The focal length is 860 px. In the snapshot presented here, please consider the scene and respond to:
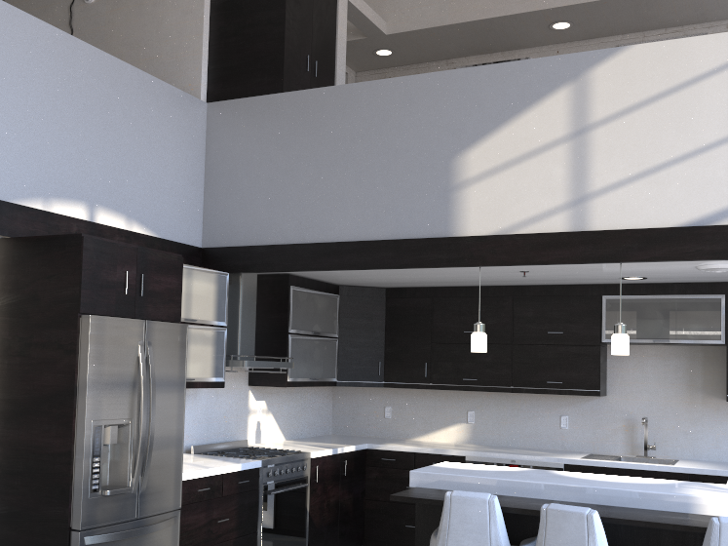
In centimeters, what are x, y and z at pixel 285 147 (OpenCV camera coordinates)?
(-57, -89, 620)

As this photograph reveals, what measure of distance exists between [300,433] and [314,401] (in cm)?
38

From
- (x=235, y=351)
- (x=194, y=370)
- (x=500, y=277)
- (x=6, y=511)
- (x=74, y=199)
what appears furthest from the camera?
(x=500, y=277)

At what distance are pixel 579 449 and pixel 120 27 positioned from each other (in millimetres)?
5151

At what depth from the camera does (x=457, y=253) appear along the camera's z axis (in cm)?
555

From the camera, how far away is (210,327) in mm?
5875

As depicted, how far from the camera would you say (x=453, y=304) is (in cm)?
765

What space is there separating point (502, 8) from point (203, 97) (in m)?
2.82

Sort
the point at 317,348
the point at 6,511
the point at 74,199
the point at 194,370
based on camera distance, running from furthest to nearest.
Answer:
1. the point at 317,348
2. the point at 194,370
3. the point at 74,199
4. the point at 6,511

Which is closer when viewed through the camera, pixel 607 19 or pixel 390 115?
pixel 390 115

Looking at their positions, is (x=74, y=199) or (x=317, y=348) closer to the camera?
(x=74, y=199)

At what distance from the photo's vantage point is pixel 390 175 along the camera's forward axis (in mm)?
5837

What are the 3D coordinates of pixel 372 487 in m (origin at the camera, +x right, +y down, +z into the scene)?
(0.08, 1.85, 7.40)

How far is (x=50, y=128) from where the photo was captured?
5020 mm

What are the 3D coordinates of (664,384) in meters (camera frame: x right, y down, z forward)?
(2.45, 0.92, 7.19)

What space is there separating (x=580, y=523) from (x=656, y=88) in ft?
8.74

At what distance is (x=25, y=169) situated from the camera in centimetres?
483

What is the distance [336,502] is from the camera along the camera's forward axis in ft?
22.7

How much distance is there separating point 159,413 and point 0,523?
1003 millimetres

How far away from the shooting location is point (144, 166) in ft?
19.1

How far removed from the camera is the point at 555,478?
4.84m

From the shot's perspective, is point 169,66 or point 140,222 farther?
point 169,66

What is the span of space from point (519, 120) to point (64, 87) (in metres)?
2.79
